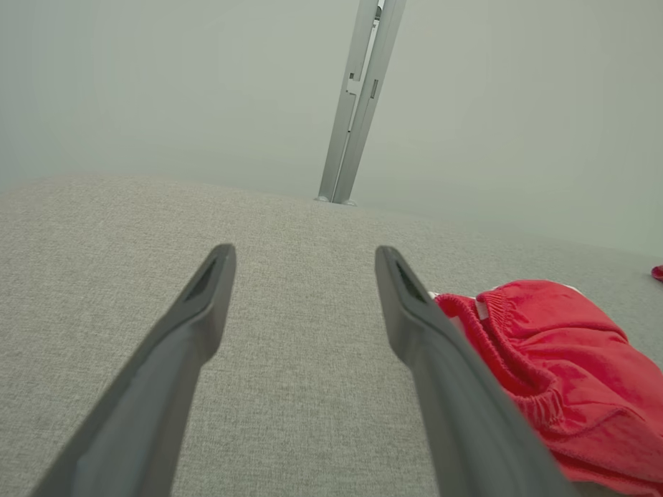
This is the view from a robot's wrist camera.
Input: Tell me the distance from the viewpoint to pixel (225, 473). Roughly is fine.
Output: 0.18 meters
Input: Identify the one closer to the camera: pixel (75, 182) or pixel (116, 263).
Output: pixel (116, 263)
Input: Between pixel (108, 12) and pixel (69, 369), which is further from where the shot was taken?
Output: pixel (108, 12)
